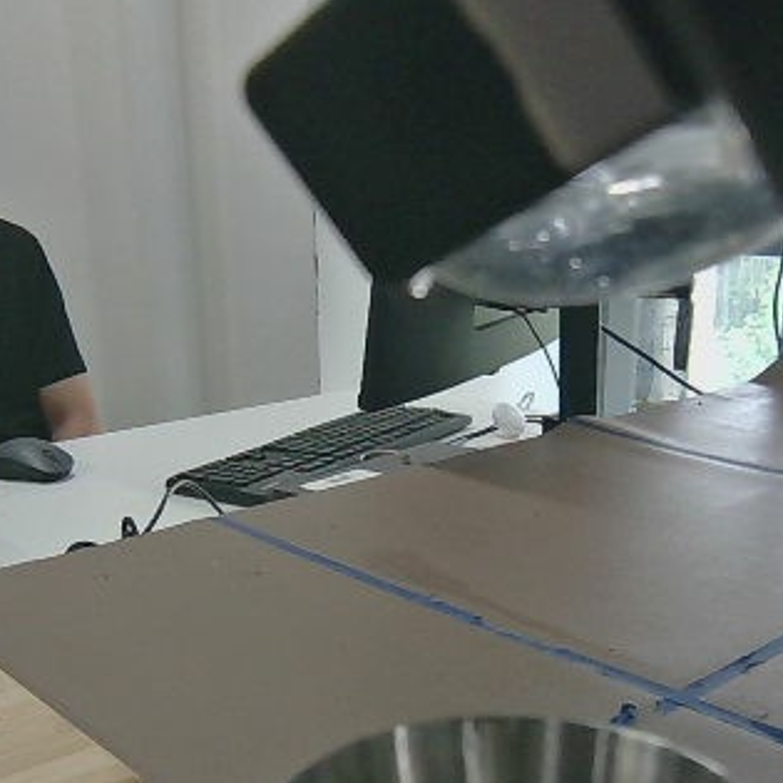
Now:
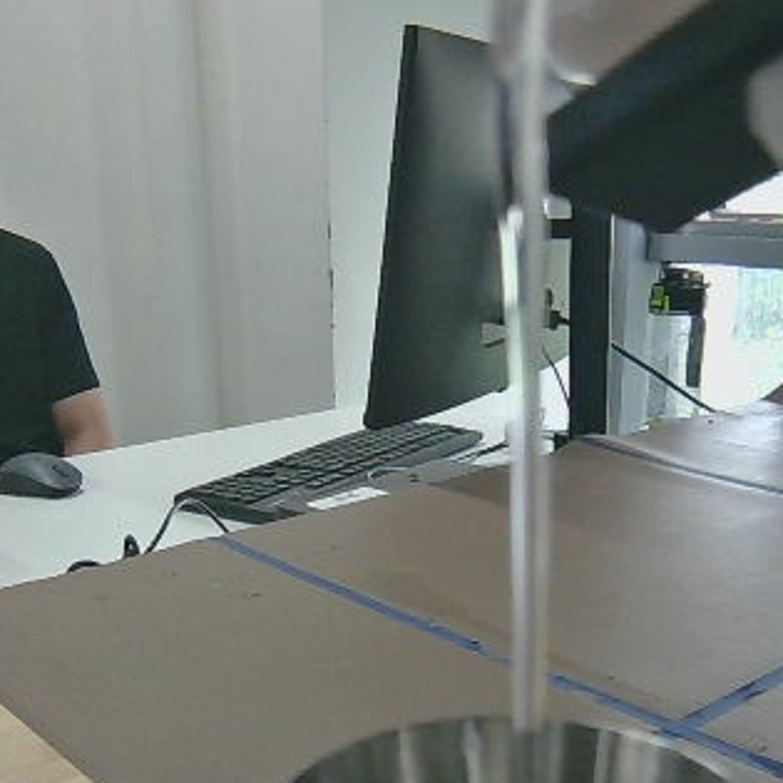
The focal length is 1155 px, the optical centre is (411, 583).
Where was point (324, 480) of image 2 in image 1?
[316, 463]
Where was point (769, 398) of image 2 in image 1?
[756, 381]
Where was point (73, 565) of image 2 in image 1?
[72, 546]
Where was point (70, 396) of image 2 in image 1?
[57, 381]
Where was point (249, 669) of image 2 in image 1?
[255, 644]
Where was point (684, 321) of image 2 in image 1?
[672, 305]
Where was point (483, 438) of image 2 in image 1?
[473, 422]
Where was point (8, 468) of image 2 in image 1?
out of view
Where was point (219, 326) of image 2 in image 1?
[204, 313]
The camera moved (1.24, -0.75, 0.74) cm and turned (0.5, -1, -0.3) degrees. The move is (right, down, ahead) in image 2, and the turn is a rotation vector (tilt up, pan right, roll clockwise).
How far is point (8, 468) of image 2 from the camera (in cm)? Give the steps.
Same point in image 1: out of view, so can't triangulate
Estimated depth ≈ 132.4 cm
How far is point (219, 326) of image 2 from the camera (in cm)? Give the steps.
Same point in image 1: (204, 313)
Lens distortion: small
With the camera's turn undone = (204, 313) rotated by (-0.5, 1, 0.3) degrees = (227, 323)
Disparity in x = 227 − 219 = 8 px, too small to triangulate
Estimated depth ≈ 263.0 cm
